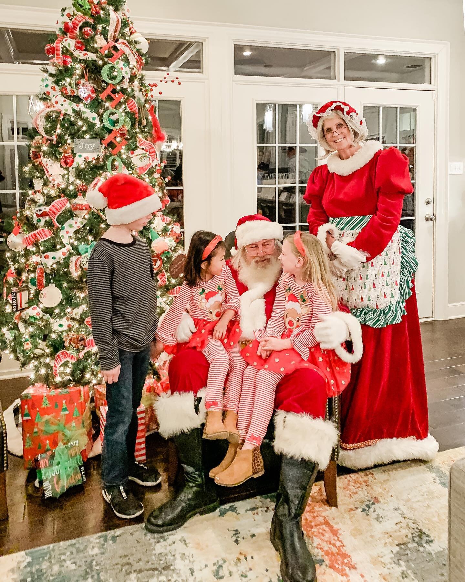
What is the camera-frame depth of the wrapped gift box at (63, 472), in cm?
212.9
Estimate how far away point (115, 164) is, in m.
2.56
